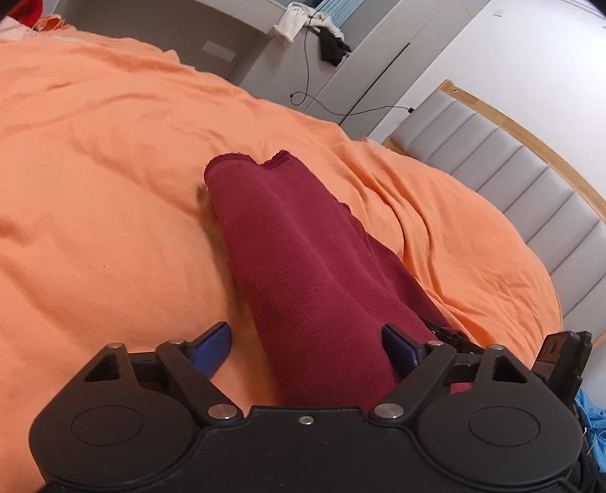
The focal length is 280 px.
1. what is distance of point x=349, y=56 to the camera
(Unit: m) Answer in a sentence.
The estimated depth of point x=349, y=56 from the camera is 1.457 m.
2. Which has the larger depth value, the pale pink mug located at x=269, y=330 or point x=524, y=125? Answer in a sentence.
The camera can't see the pale pink mug from here.
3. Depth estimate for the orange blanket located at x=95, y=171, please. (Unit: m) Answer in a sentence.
Relative to the camera, the orange blanket located at x=95, y=171 sits at a depth of 0.146 m.
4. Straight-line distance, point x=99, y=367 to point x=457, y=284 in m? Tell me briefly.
Going straight from point x=99, y=367 to point x=457, y=284 covers 0.529 m.
